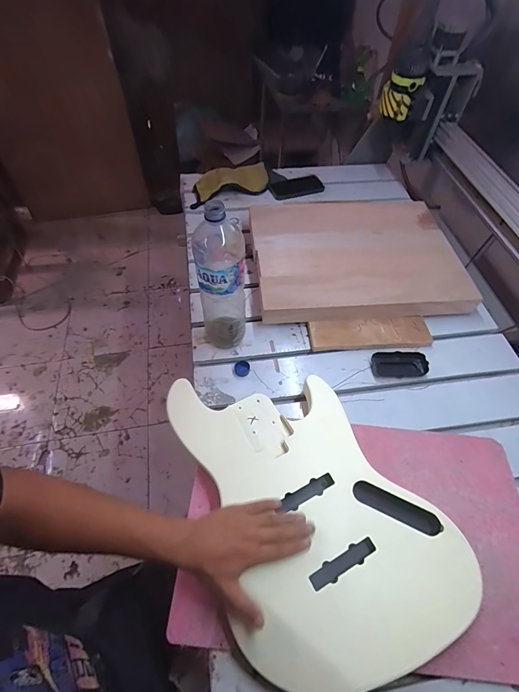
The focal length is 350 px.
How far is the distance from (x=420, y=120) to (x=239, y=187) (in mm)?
500

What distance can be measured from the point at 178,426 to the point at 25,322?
1.53 metres

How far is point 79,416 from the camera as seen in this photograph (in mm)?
1456

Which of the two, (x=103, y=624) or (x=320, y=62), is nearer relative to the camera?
(x=103, y=624)

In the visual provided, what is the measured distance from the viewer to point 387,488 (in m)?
0.54

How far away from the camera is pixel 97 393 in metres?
1.52

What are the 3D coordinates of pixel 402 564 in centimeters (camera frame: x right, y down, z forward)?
(19.9, 30.5, 48.3)

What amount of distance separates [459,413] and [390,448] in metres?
0.17

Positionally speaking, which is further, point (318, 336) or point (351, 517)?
point (318, 336)

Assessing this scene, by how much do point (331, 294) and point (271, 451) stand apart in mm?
361

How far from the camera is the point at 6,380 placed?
60.13 inches

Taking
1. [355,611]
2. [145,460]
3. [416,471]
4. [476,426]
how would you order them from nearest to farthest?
[355,611], [416,471], [476,426], [145,460]

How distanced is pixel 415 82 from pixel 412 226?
32.5 centimetres

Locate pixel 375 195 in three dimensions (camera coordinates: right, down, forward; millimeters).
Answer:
(361, -468, 1076)

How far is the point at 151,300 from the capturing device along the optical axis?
1851mm

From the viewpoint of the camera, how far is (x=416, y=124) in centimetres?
89.4

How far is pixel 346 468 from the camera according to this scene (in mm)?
555

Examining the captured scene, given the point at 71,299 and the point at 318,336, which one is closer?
the point at 318,336

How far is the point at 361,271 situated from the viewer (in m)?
0.79

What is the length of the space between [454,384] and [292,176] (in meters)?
0.78

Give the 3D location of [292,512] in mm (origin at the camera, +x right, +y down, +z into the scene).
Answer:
(48, 247, 513)

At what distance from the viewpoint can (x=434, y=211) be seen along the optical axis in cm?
116.1

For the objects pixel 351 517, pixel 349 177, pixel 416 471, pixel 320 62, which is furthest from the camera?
pixel 320 62
